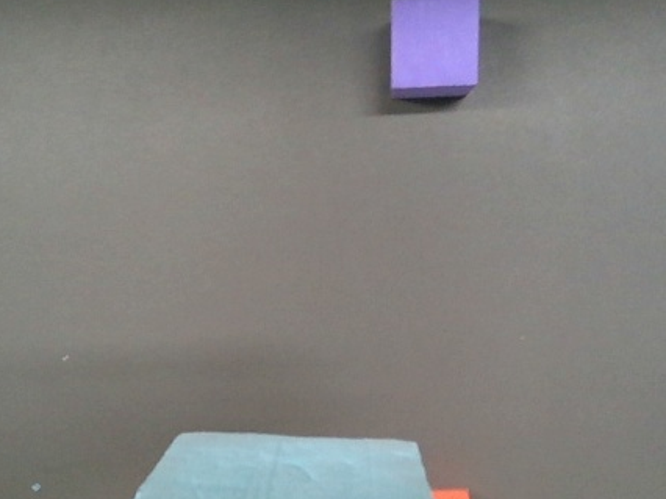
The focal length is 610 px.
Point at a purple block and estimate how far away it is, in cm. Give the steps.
Location: (435, 30)
Endpoints: (391, 46), (477, 46)
Size in pixels = 477 - 391 = 86 px
True size: about 6.0 cm
Depth = focal length * true size / size in pixels = 610 * 6.0 / 86 = 42.6 cm
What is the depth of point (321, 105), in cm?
50.0
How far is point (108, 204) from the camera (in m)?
0.54
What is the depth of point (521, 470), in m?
0.56
